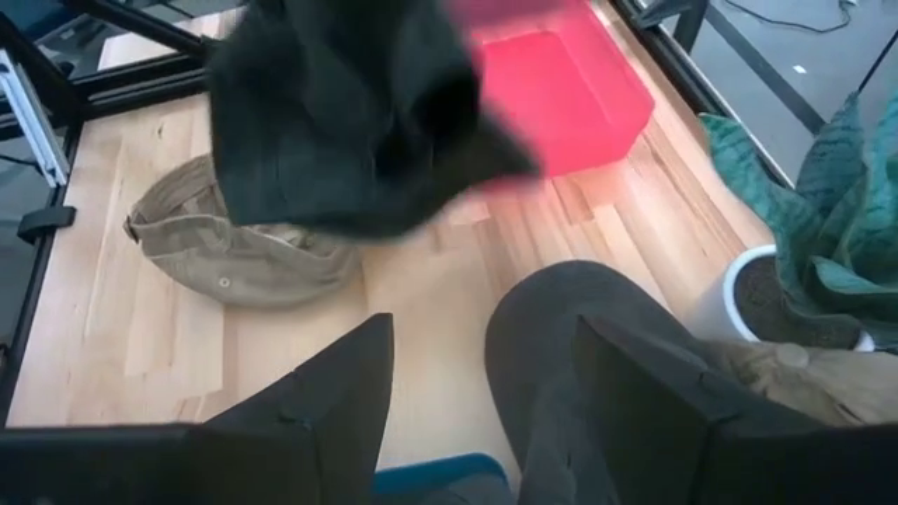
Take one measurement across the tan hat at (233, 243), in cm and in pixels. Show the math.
Actual span ≈ 18.1 cm
Endpoints: (148, 190), (317, 295)
Span in the image = √((317 - 148)² + (295 - 190)²) = 199 px
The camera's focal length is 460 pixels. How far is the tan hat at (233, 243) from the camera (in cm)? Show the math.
Distance = focal length × actual span / span in the image = 460 × 18.1 / 199 = 41.8 cm
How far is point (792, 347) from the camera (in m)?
0.278
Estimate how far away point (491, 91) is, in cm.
55.2
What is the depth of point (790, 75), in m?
1.699
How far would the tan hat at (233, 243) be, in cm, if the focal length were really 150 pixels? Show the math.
Distance = focal length × actual span / span in the image = 150 × 18.1 / 199 = 13.6 cm
